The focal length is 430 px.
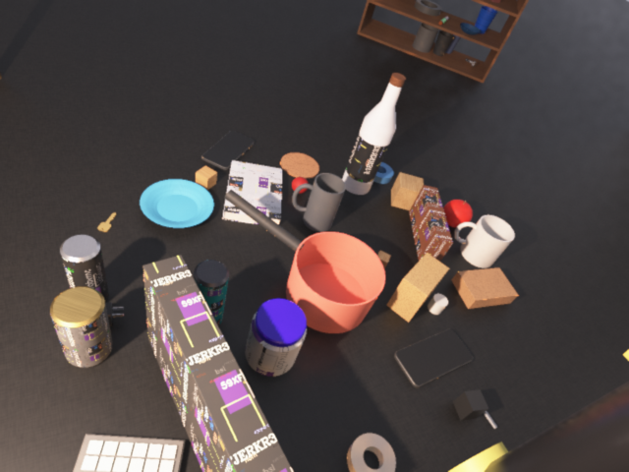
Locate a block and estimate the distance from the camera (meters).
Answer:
[470,404], 0.708 meters

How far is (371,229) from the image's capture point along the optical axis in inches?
39.75

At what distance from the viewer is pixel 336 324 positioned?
765mm

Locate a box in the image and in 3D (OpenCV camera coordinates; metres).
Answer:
[484, 287], at (0.363, 0.111, 0.920)

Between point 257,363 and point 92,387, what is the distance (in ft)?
0.787

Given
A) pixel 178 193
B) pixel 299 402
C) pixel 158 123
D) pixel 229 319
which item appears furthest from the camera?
pixel 158 123

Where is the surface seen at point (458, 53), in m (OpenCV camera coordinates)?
(0.655, -0.830, 1.954)

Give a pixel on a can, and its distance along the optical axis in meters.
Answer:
(85, 264), 0.624 meters

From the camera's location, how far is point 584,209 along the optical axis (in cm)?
130.0

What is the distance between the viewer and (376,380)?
2.449 ft

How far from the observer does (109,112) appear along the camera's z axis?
1076 millimetres

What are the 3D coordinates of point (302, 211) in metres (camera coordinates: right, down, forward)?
(-0.028, -0.056, 0.995)

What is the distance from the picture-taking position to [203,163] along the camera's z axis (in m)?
1.028

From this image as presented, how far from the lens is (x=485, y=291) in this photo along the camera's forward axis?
913 millimetres

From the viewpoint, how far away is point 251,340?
0.668 meters

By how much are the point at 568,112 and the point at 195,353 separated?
1899 mm

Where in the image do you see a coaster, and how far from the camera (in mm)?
[300, 165], 1107 mm

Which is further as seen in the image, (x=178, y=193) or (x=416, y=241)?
(x=416, y=241)

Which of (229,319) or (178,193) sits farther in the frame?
(178,193)

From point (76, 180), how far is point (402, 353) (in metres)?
0.745

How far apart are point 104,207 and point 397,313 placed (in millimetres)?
624
